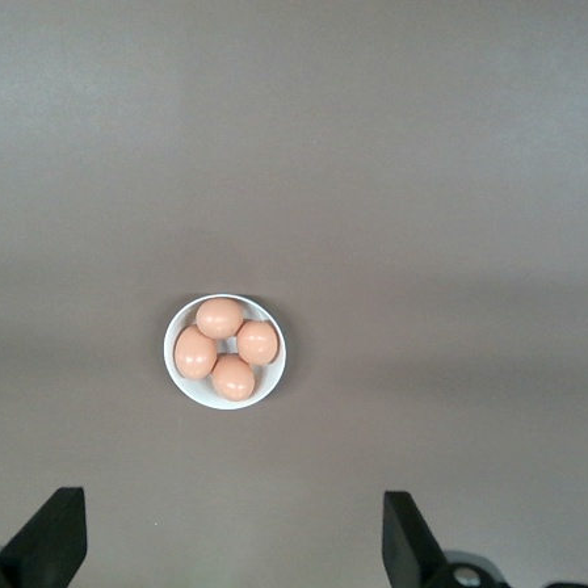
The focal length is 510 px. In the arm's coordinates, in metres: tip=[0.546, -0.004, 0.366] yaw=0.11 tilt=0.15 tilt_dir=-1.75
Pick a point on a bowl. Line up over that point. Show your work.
Bowl: at (267, 374)
Going straight down, the gripper lands at: (273, 280)
Gap right in the picture ~ -0.007 m
Gap up in the picture ~ -0.091 m
Picture right, in the arm's axes = (cos(yaw), sin(yaw)) = (cos(0.11), sin(0.11)) = (0.994, 0.110)
Picture up, in the arm's axes = (-sin(yaw), cos(yaw)) = (-0.110, 0.994)
Move = gap right * picture right + gap up * picture up = -0.007 * (0.994, 0.110) + (-0.091) * (-0.110, 0.994) = (0.003, -0.091) m
Goal = tip + move = (0.546, -0.004) + (0.003, -0.091) = (0.549, -0.095) m
Distance to move = sqrt(0.003**2 + (-0.091)**2) = 0.091 m
Lined up before the move (within 0.02 m)? 0.091 >= 0.02, so no
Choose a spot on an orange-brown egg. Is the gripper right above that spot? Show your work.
Orange-brown egg: at (256, 337)
Going straight down, the gripper lands at: (273, 280)
Gap right in the picture ~ -0.016 m
Gap up in the picture ~ -0.047 m
Picture right, in the arm's axes = (cos(yaw), sin(yaw)) = (cos(0.11), sin(0.11)) = (0.994, 0.110)
Picture up, in the arm's axes = (-sin(yaw), cos(yaw)) = (-0.110, 0.994)
Move = gap right * picture right + gap up * picture up = -0.016 * (0.994, 0.110) + (-0.047) * (-0.110, 0.994) = (-0.011, -0.048) m
Goal = tip + move = (0.546, -0.004) + (-0.011, -0.048) = (0.535, -0.052) m
Distance to move = sqrt((-0.011)**2 + (-0.048)**2) = 0.049 m
Lined up (within 0.02 m)? 0.049 >= 0.02, so no
